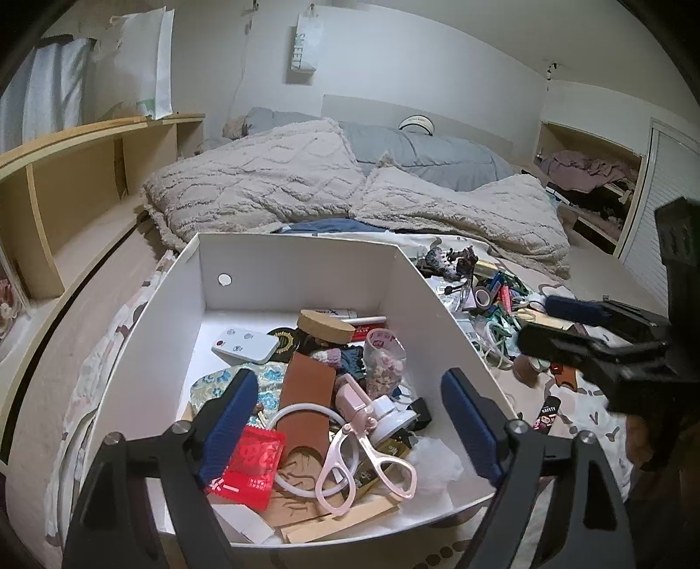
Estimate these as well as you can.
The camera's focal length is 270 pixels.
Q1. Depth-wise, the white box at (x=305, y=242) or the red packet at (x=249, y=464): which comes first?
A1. The red packet.

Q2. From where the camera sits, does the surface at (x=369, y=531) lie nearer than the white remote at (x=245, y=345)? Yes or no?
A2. Yes.

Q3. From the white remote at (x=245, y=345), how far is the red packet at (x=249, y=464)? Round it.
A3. 6 inches.

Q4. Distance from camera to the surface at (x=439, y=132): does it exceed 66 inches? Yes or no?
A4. No.

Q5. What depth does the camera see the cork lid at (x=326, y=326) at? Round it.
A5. 11 inches.

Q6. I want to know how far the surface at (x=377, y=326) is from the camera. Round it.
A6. 15 inches.

